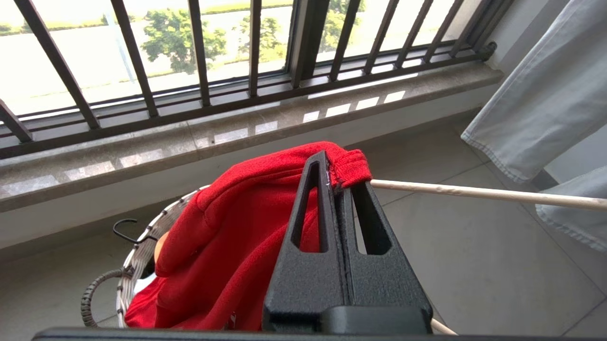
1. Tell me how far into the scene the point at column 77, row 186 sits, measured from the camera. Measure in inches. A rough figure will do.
approximately 28 inches
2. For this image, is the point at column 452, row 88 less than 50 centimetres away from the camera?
no
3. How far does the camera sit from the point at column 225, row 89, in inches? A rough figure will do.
approximately 34 inches
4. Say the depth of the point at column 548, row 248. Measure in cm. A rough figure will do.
approximately 114 centimetres
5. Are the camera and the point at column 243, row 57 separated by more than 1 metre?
no
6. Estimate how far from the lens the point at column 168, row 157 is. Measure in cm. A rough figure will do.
approximately 77 centimetres
